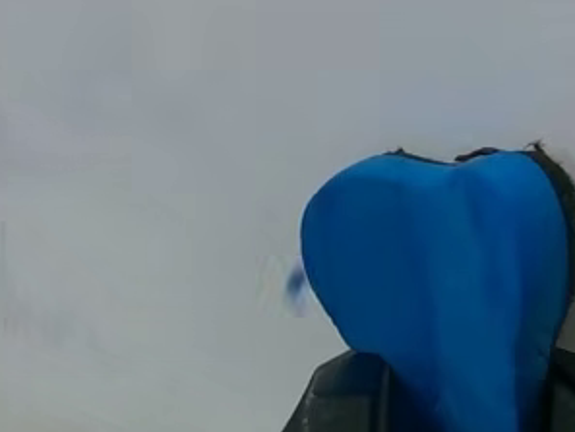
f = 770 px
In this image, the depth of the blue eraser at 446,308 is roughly 8 centimeters.
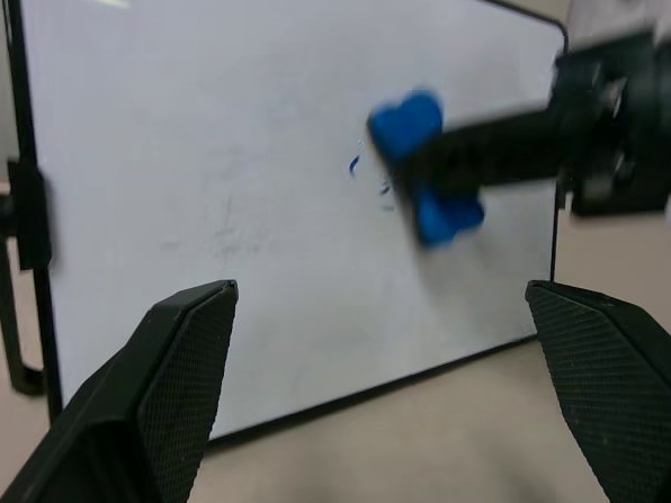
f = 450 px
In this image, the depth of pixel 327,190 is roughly 20 centimeters.
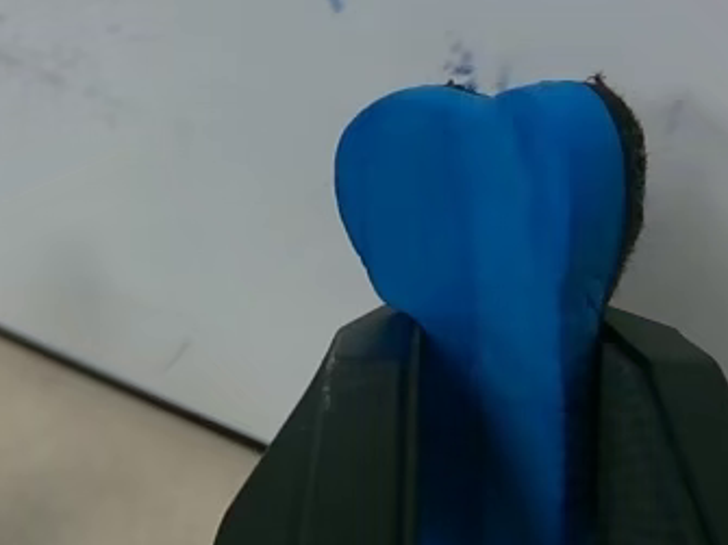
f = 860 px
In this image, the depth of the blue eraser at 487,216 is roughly 8 centimeters.
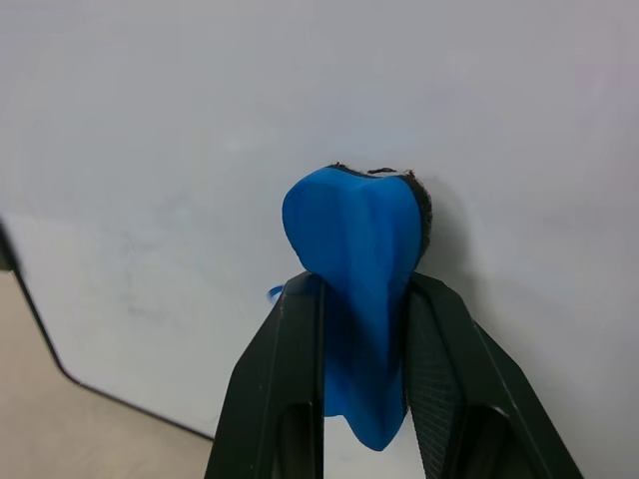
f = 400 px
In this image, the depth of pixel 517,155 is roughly 9 centimeters.
